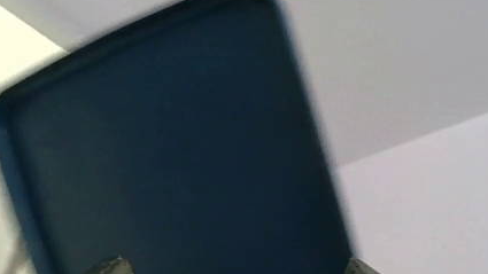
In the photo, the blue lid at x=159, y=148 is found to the left of the gripper.
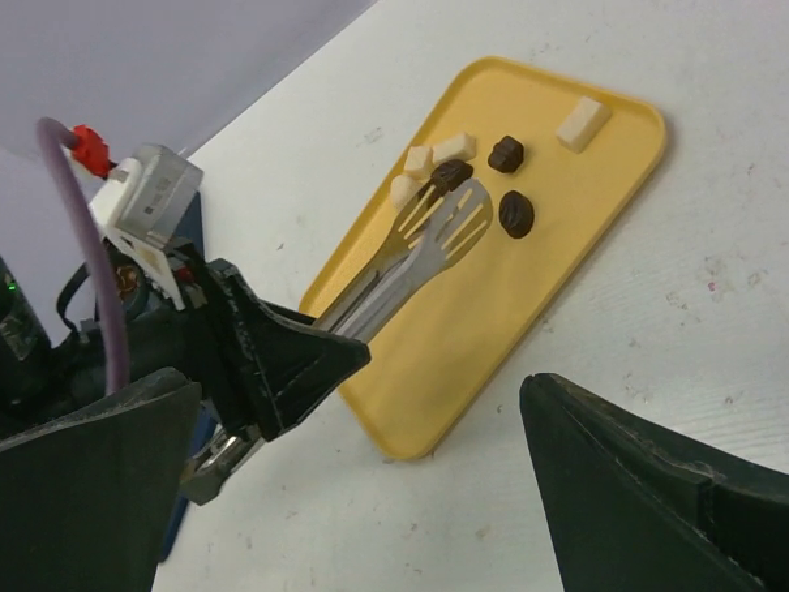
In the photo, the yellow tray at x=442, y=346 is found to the right of the gripper.
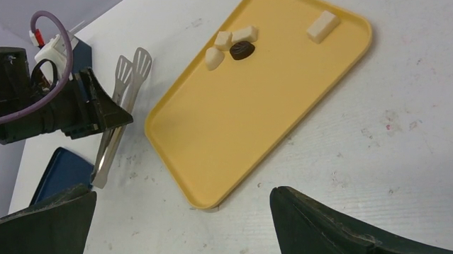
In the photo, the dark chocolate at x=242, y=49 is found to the right of the gripper.
